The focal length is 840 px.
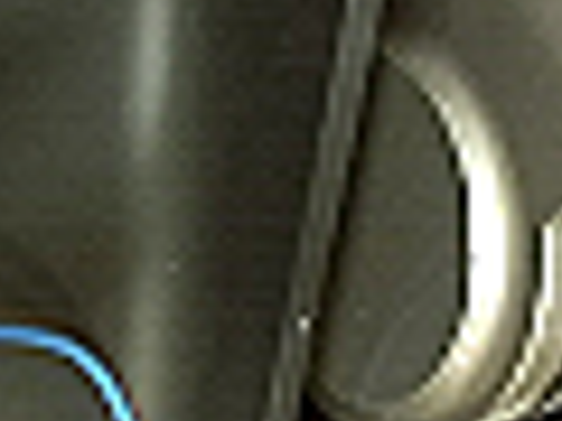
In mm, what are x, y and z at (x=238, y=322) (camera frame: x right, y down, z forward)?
(-12, 33, 243)

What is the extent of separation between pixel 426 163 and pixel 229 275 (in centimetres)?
6.7

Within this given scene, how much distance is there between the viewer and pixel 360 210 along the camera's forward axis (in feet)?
0.759

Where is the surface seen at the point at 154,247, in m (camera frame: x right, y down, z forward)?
(-0.036, 0.011, 0.241)

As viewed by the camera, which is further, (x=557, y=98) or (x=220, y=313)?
(x=220, y=313)

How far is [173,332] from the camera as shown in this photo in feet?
0.813

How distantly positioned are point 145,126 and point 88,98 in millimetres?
17

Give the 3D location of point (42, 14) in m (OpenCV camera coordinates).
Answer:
(-0.058, -0.048, 0.209)

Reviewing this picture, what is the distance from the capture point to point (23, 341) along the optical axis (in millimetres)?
226

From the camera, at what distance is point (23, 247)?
0.221 m

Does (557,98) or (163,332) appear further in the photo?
(163,332)

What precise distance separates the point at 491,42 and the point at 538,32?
0.040 ft

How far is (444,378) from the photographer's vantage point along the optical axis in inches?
8.24

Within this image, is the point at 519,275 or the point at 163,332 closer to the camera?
the point at 519,275

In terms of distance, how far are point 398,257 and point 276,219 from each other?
0.035 m

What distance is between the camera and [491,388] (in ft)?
0.668

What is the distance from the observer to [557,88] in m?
0.188

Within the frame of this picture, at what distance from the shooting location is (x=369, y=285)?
231mm

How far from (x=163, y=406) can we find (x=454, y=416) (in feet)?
0.296

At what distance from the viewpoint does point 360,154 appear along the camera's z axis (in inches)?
9.04

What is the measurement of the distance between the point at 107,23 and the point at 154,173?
4.2 cm
